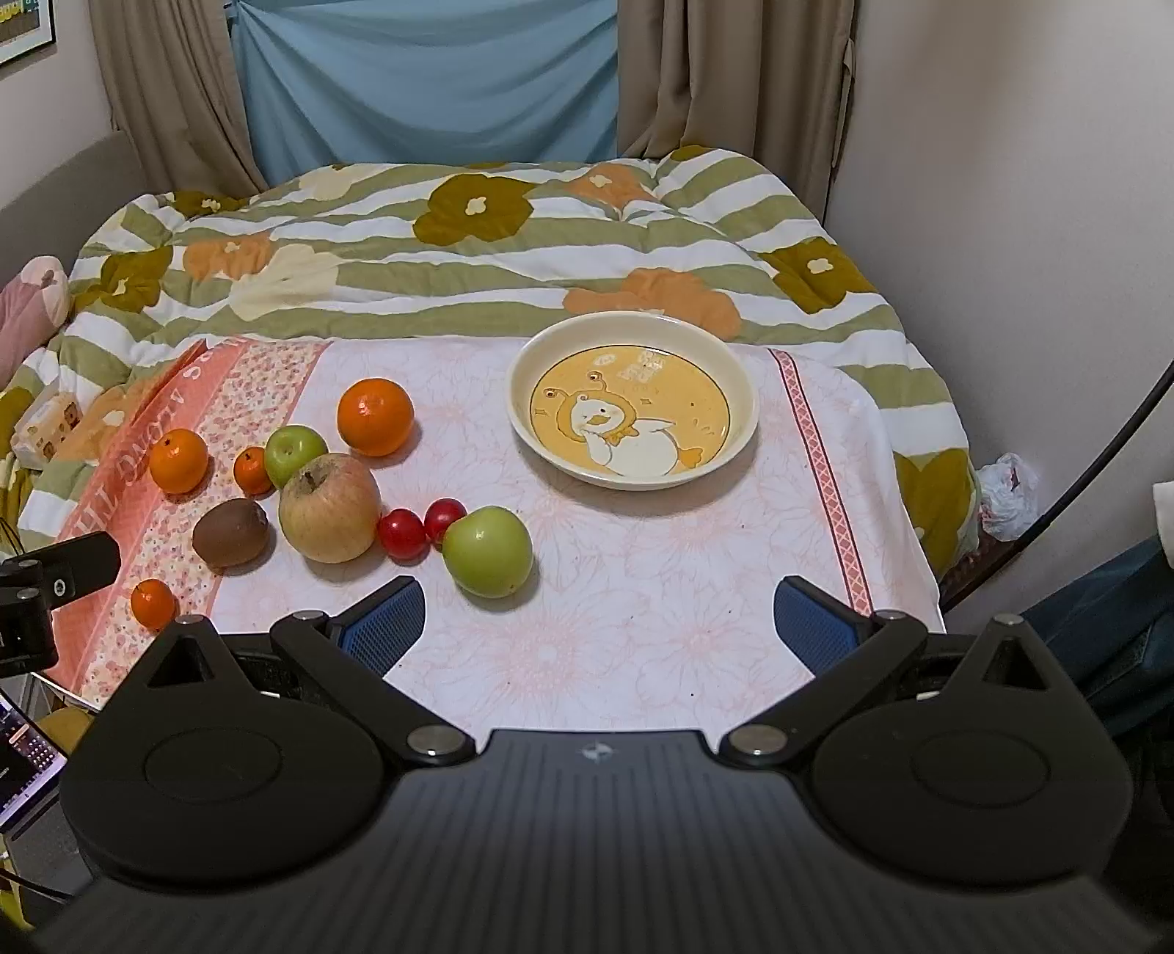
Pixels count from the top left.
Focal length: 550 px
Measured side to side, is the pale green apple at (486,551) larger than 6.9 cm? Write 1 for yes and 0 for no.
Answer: 0
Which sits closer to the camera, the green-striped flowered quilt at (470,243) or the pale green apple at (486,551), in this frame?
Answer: The pale green apple.
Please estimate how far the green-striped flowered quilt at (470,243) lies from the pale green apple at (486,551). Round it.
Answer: 82 cm.
